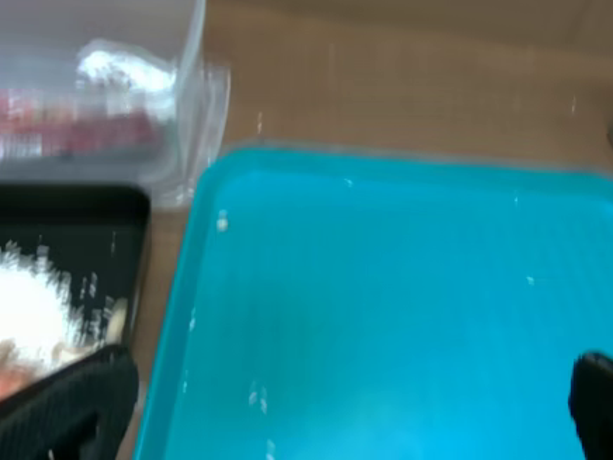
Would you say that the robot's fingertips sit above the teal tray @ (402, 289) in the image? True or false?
False.
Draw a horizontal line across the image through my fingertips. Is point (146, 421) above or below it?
Below.
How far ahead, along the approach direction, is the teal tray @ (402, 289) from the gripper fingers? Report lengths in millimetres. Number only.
216
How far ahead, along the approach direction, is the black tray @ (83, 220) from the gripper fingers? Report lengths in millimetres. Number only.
228
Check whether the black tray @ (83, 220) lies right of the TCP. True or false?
False.
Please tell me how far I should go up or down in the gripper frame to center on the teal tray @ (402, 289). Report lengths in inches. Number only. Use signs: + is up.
-5.4
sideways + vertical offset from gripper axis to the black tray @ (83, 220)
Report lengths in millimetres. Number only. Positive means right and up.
[-201, -84]
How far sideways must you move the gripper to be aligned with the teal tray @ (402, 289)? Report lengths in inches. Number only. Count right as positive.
1.4
